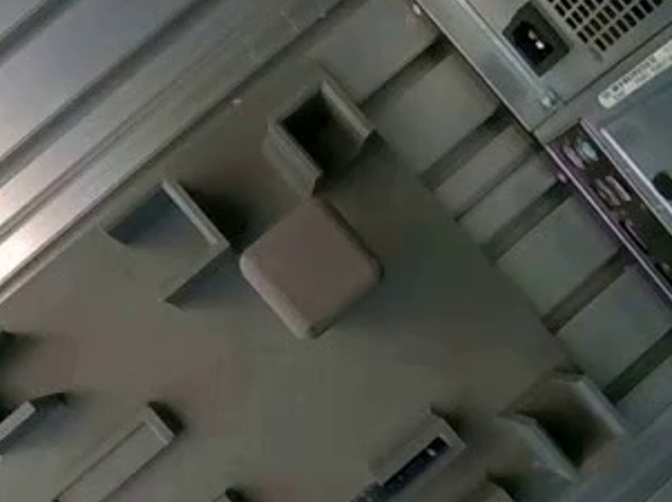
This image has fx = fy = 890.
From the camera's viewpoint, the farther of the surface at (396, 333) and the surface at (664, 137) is the surface at (396, 333).
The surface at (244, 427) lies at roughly 14.1 inches from the camera.
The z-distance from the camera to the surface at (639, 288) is 15.0 inches.
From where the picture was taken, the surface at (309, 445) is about 14.1 inches away.
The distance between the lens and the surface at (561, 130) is 13.7 inches.
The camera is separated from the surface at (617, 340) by 14.9 inches.
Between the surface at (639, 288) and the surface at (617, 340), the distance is 0.9 inches.
